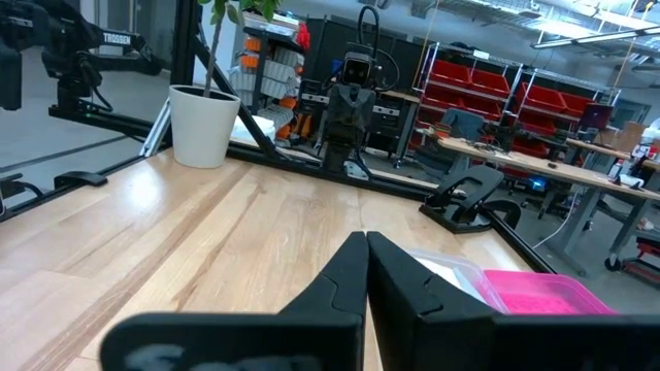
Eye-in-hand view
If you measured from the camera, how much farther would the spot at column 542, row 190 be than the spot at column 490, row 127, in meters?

0.59 meters.

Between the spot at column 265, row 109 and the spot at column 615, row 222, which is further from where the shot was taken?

The spot at column 615, row 222.

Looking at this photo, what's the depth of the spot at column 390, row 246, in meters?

0.09 meters.

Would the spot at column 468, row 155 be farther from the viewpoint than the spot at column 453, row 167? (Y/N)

N.

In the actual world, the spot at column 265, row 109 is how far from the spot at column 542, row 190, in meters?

3.33 meters.

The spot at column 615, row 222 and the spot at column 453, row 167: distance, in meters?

1.95 meters.

